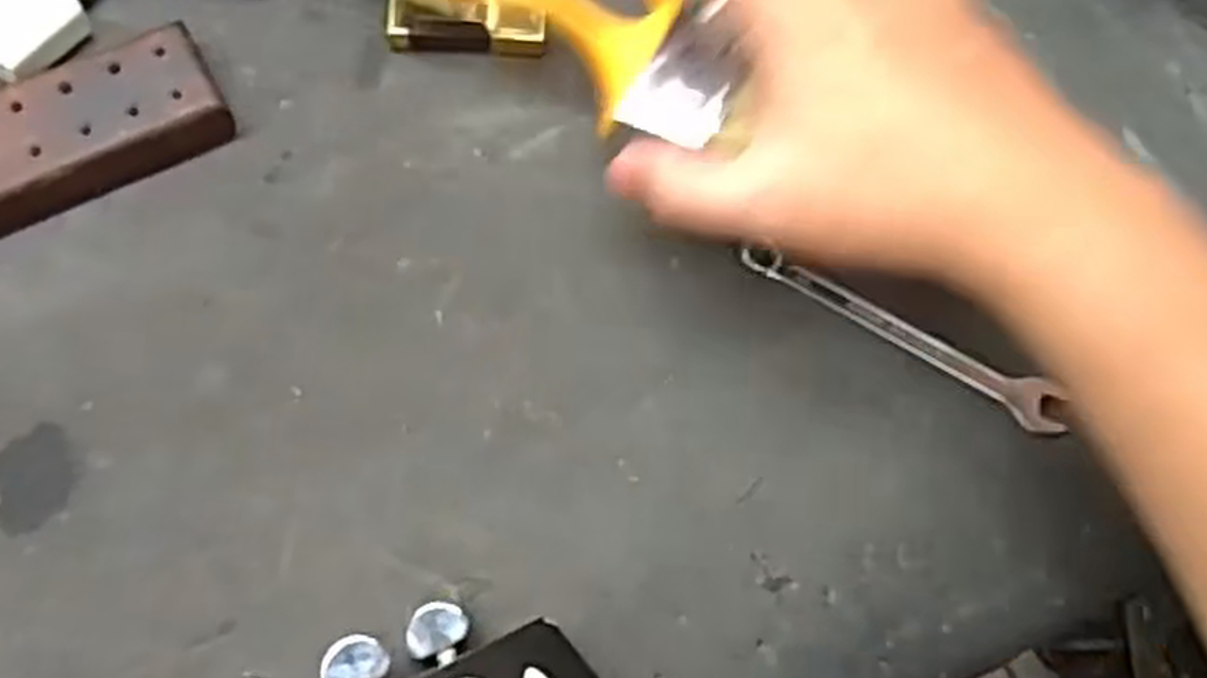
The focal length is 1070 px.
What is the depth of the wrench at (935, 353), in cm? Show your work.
Edge pixels: (746, 247), (1068, 433)
Actual size across the line of sight ≈ 14.4 cm
Size in pixels = √((1068 - 746)² + (433 - 247)²) = 372 px
Distance = focal length × actual size / size in pixels = 1070 × 14.4 / 372 = 41.4 cm
